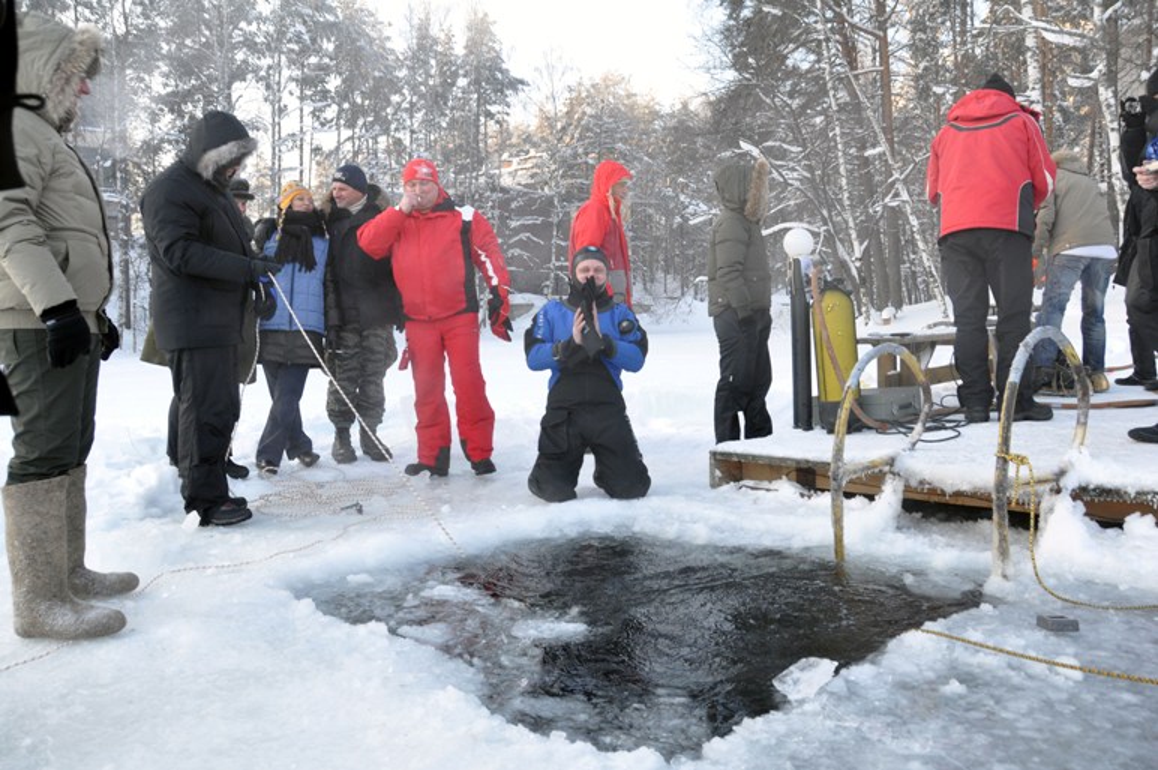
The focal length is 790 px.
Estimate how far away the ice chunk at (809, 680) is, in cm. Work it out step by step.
Edge pixels: (780, 696), (833, 660)
Real span ~ 17.1 cm
Span in the image = sqrt((833 - 780)**2 + (696 - 660)**2) = 64 px
Distance = focal length * real span / span in the image = 790 * 17.1 / 64 = 211.1 cm
